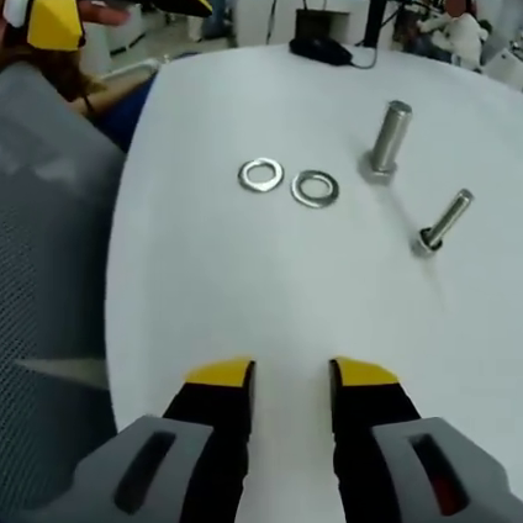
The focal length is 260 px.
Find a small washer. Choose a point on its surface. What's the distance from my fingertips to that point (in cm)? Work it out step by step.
Where the fingertips would meet: pixel (291, 365), depth ≈ 12.5 cm
Small washer: pixel (307, 175), depth ≈ 20.0 cm
Ahead = object depth − fingertip depth = 20.0 − 12.5 = 7.5 cm
Right of the fingertips ≈ 1.5 cm
Down from the fingertips ≈ -11.7 cm
Straight-line distance = √(ahead² + right² + down²) = √(7.5² + 1.5² + (-11.7)²) = 14.0 cm
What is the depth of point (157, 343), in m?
0.135
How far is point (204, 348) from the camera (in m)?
0.135
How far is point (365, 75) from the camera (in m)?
0.318
